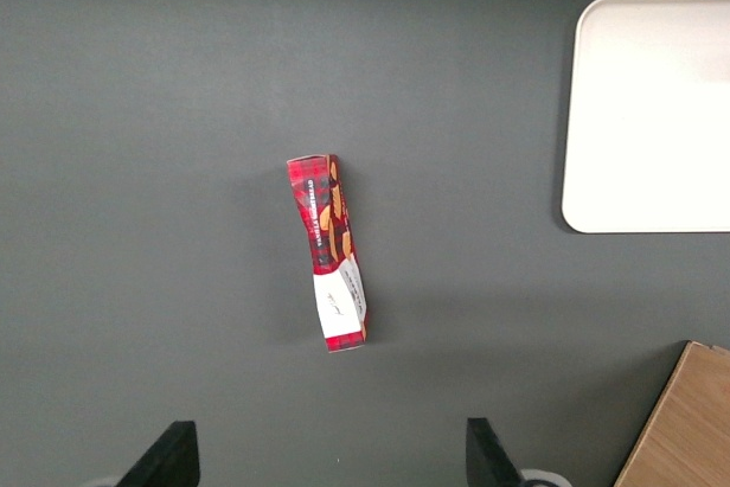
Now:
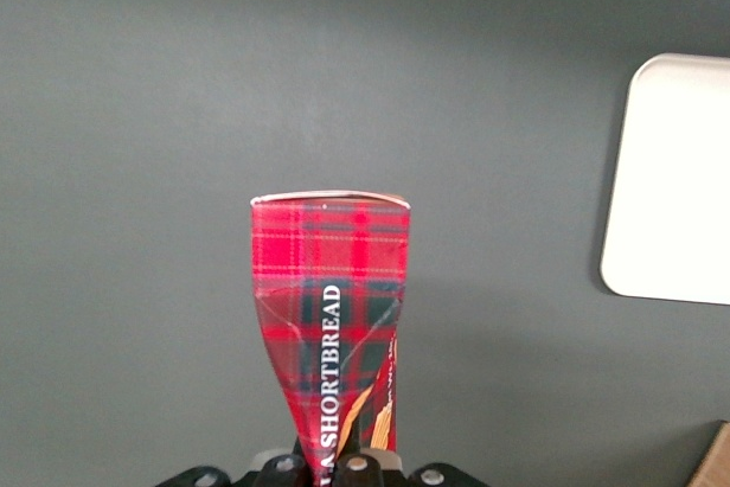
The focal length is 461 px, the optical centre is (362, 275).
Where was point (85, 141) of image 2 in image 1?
[69, 138]
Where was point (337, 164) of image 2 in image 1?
[304, 135]
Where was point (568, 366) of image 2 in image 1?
[539, 304]
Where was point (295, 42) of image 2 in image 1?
[252, 21]
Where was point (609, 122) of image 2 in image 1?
[560, 67]
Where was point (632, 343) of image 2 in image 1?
[598, 276]
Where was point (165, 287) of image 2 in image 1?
[160, 266]
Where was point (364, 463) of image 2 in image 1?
on the gripper
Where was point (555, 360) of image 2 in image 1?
[527, 299]
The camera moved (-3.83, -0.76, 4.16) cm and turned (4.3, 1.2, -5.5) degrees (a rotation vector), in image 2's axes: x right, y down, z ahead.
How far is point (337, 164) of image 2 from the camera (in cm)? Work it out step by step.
Same point in image 1: (304, 135)
Lens distortion: small
Corrected for the turn = (304, 135) rotated by (-4.3, -1.2, 5.5) degrees = (307, 166)
Parallax in x = 307 - 337 = -30 px
Pixels from centre = 307 - 362 = -55 px
Depth = (focal length × move right - pixels from centre × move ahead) / parallax = (461 × (-3.83) - (-55) × 4.16) / (-30) = (-1765.63 - (-228.8)) / (-30) = -1536.83 / (-30) = 51.2 cm
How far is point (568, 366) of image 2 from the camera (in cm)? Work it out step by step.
Same point in image 1: (539, 304)
Lens distortion: small
Corrected for the turn = (539, 304) rotated by (-4.3, -1.2, 5.5) degrees = (524, 355)
Parallax in x = 524 - 568 = -44 px
Pixels from centre = 524 - 362 = 162 px
Depth = (focal length × move right - pixels from centre × move ahead) / parallax = (461 × (-3.83) - 162 × 4.16) / (-44) = (-1765.63 - 673.92) / (-44) = -2439.55 / (-44) = 55.4 cm
